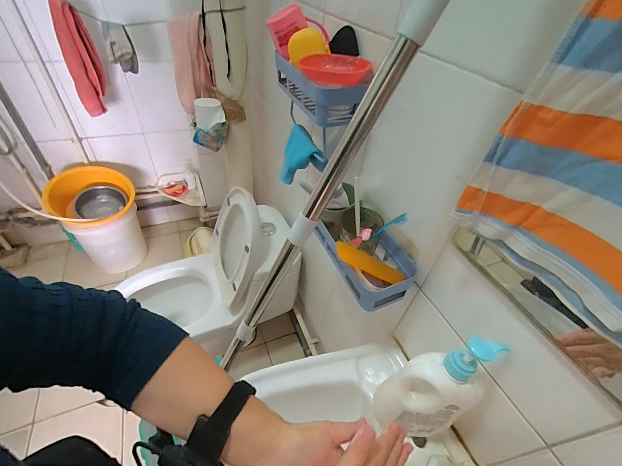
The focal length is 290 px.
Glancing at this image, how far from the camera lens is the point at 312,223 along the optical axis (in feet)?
1.213

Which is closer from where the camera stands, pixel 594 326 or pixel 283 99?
pixel 594 326

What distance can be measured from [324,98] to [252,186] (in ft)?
3.566

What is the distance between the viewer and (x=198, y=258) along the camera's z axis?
1.222m

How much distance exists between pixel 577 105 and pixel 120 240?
1950mm

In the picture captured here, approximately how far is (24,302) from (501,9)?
49.8 centimetres

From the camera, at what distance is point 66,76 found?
3.909 ft

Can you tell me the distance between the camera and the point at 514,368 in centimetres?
38.5

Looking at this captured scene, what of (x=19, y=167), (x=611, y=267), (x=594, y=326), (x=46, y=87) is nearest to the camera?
(x=611, y=267)

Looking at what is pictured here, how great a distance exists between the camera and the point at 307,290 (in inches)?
44.10

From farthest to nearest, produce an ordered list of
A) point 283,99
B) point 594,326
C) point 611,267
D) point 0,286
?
point 283,99 > point 594,326 > point 611,267 > point 0,286

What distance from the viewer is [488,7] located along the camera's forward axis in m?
0.282

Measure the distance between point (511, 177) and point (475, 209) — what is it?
0.049m

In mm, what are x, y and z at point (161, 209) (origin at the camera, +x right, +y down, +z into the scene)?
(-962, -152, 1860)

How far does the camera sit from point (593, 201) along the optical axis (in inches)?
10.06

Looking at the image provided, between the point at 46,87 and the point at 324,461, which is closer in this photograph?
the point at 324,461

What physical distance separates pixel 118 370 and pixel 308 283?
0.839m

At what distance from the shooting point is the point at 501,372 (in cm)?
40.1

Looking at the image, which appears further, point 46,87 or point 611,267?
point 46,87

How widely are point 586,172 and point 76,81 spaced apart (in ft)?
4.982

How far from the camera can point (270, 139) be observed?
1231 millimetres

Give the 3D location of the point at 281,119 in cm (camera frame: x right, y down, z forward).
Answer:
(-11.3, -42.5, 108.2)

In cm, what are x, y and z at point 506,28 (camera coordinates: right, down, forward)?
(21.2, -22.2, 31.5)
